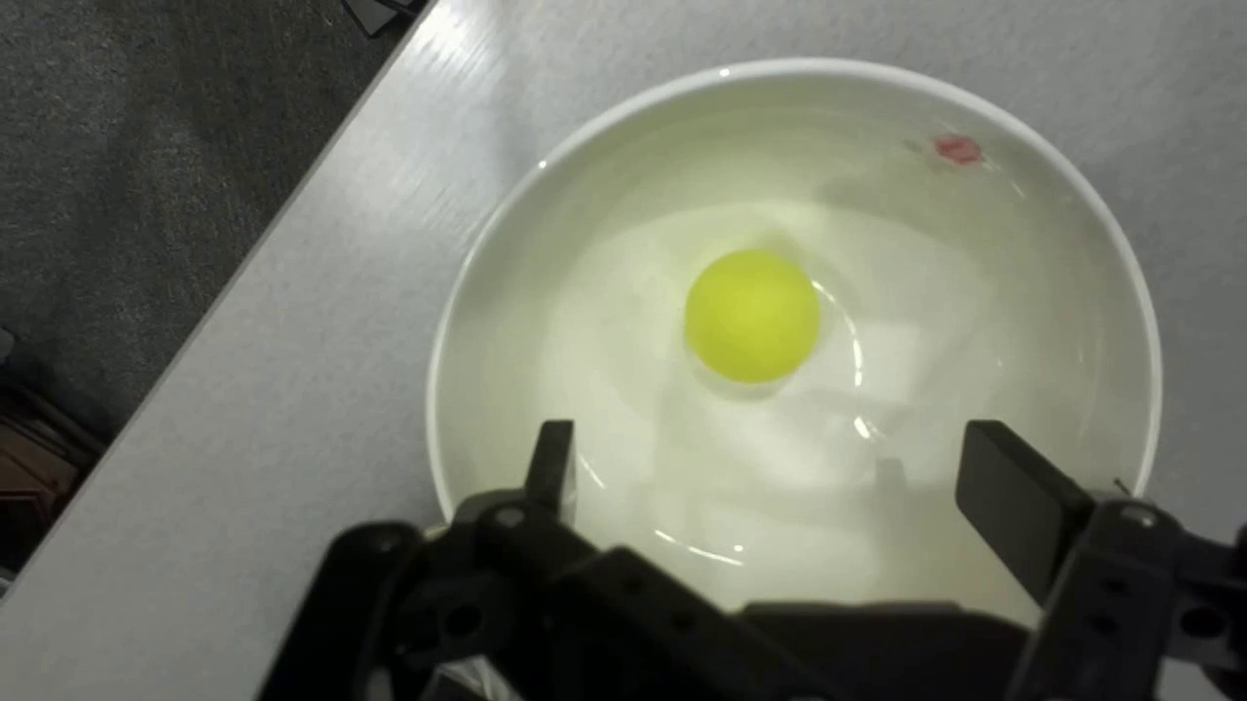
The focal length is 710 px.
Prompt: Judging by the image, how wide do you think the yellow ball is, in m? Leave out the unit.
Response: 0.039

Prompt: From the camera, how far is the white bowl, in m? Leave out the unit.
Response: 0.151

